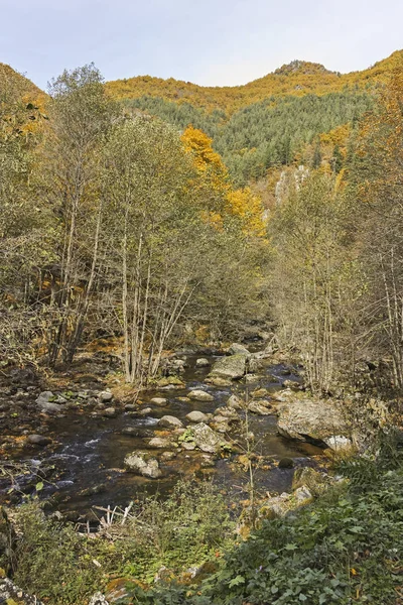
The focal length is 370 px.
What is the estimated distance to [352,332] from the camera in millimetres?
11688

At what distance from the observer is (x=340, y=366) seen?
15148mm

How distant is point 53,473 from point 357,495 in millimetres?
7233

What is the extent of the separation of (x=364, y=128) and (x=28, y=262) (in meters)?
16.6

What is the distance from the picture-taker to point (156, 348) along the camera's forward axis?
2431cm

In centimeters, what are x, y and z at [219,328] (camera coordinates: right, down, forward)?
(145, 212, 3019)

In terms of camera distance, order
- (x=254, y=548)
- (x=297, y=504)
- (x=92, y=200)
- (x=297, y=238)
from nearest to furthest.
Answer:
(x=254, y=548) < (x=297, y=504) < (x=297, y=238) < (x=92, y=200)

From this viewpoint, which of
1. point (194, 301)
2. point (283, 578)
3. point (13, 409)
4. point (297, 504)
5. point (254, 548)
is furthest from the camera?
point (194, 301)

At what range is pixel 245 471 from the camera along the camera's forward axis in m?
9.57

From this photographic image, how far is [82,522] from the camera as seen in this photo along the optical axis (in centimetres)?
712

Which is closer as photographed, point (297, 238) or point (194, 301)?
point (297, 238)

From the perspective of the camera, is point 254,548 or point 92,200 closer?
point 254,548

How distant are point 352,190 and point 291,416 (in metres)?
12.7

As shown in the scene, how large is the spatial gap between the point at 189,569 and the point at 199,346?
22.7 m

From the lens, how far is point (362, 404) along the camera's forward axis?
9.98 m

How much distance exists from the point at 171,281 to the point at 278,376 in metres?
7.98

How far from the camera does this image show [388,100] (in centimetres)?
1639

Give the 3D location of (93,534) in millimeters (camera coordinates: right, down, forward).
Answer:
(-1864, 3996, 6309)

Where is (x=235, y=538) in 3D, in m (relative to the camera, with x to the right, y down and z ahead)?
(0.51, 3.59, 5.57)

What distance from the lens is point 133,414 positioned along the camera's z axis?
45.5 ft

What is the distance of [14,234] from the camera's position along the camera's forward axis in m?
13.9

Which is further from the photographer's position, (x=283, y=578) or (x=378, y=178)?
(x=378, y=178)

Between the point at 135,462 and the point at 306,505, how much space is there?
4919 mm
